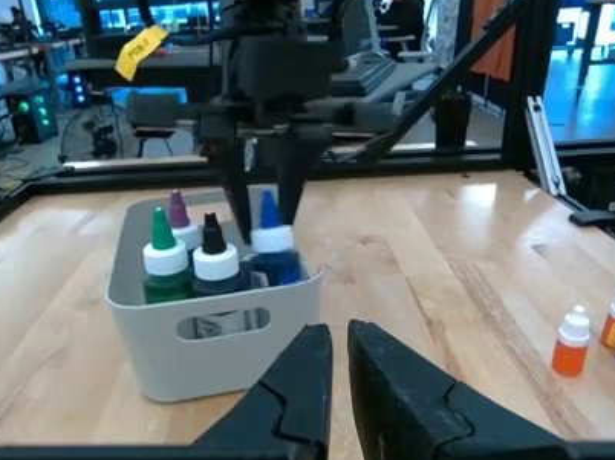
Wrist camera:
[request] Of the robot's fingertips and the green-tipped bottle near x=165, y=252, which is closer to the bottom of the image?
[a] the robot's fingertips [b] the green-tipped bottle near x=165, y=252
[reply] [a]
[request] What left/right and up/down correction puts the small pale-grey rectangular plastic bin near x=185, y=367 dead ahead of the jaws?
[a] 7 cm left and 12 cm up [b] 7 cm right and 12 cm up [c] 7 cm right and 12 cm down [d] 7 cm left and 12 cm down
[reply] [d]
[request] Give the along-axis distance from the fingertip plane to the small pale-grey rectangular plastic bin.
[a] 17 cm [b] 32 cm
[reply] [a]
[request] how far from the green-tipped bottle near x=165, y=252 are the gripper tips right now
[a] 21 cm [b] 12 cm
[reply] [a]
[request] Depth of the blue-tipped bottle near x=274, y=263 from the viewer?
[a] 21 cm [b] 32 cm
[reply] [b]
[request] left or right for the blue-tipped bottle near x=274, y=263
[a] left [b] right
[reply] [a]
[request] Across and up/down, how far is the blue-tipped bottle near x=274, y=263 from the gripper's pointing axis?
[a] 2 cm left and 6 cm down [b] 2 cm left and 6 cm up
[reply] [a]
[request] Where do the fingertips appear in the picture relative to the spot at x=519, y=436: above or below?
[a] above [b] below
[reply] [a]
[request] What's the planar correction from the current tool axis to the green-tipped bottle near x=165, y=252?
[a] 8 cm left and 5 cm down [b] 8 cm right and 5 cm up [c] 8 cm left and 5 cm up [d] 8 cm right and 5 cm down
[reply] [a]
